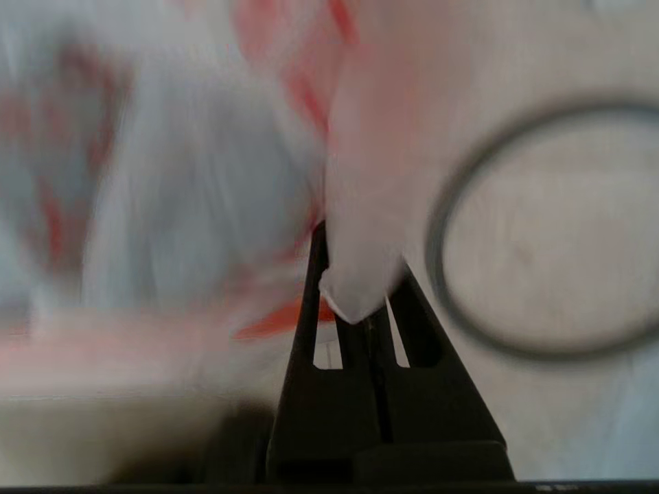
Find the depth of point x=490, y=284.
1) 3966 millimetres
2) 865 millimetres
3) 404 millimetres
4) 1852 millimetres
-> 3) 404 millimetres
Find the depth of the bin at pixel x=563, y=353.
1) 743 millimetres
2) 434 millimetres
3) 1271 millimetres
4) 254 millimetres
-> 2) 434 millimetres
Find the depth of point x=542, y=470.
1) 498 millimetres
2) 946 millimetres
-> 1) 498 millimetres
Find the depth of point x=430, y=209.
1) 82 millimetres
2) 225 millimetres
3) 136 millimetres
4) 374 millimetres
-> 4) 374 millimetres
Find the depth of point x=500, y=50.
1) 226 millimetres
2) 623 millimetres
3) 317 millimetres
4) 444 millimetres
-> 3) 317 millimetres
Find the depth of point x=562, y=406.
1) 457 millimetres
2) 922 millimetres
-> 1) 457 millimetres
